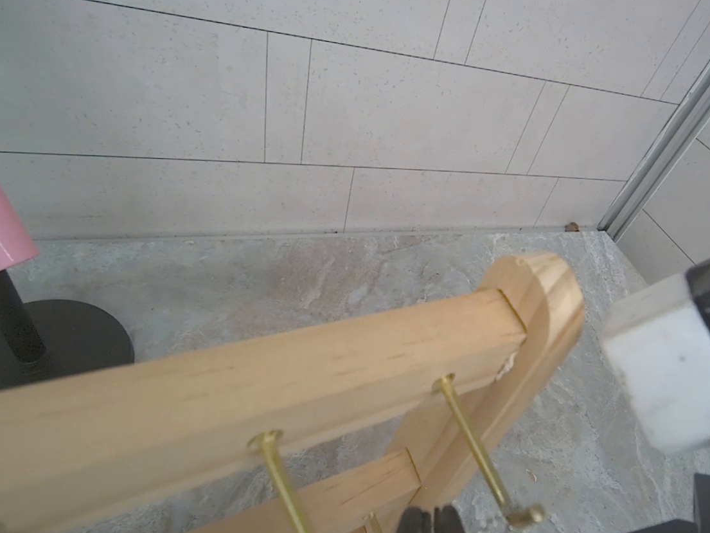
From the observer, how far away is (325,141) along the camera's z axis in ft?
1.484

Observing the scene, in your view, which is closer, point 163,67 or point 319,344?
point 319,344

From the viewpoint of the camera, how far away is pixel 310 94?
16.40 inches

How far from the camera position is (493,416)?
0.113 metres

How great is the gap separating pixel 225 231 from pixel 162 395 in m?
0.440

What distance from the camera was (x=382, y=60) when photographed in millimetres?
406

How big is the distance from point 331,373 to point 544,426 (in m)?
0.370

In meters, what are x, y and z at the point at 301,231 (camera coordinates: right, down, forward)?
(-0.057, -0.038, 0.524)

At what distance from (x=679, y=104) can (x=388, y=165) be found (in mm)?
402

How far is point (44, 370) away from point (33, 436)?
0.324m

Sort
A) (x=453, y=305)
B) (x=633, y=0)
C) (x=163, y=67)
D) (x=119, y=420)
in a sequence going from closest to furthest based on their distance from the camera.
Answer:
1. (x=119, y=420)
2. (x=453, y=305)
3. (x=163, y=67)
4. (x=633, y=0)

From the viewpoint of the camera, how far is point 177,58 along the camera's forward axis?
378 mm

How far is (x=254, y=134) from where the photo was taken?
0.433 meters

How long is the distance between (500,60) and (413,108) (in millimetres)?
101

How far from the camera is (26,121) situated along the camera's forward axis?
0.392 m

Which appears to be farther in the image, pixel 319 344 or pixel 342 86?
pixel 342 86

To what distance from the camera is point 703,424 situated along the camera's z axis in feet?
0.248

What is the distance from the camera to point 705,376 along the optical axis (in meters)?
0.074

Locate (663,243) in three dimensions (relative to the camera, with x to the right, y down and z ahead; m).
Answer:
(0.459, -0.031, 0.569)

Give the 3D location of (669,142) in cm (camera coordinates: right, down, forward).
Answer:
(43.5, -16.2, 53.1)

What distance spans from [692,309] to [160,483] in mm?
101

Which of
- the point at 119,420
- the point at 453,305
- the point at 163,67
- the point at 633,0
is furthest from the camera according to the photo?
the point at 633,0

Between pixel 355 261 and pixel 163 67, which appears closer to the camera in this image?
pixel 163 67
